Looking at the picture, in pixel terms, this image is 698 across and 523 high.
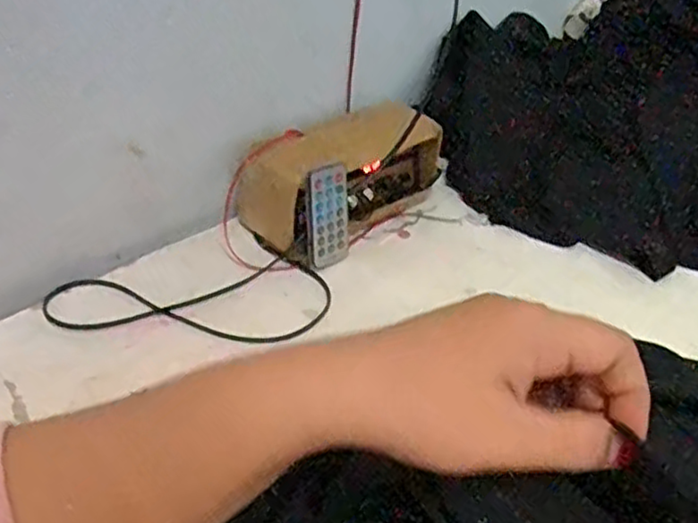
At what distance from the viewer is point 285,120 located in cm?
63.8

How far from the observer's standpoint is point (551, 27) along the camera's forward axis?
3.006 feet

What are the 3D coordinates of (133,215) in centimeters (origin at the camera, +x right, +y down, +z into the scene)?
(-17.1, -3.7, 56.1)

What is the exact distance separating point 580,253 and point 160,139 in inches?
14.83

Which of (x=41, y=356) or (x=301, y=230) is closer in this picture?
(x=41, y=356)

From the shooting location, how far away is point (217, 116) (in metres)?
0.575

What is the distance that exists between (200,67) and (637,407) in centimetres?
40.1

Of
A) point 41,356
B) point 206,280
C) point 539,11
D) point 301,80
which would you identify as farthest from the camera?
point 539,11

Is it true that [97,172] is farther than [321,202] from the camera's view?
No

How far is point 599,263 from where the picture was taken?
62.7 cm

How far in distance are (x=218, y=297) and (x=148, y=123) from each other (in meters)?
0.142

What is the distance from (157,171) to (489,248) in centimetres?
29.5

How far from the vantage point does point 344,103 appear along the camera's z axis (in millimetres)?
683

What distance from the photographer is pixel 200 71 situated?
535 millimetres

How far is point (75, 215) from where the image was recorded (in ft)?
1.694

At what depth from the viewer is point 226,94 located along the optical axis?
1.869ft

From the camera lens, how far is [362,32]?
66.8 centimetres

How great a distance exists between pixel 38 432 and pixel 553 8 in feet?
2.727

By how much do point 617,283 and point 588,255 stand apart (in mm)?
43

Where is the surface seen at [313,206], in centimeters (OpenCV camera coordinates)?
(-2.8, -4.4, 55.8)

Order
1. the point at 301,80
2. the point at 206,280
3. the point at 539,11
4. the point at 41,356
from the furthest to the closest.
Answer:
the point at 539,11, the point at 301,80, the point at 206,280, the point at 41,356

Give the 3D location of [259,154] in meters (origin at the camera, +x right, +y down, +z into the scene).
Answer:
(-0.073, -0.088, 0.578)

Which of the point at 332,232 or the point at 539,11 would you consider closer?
the point at 332,232
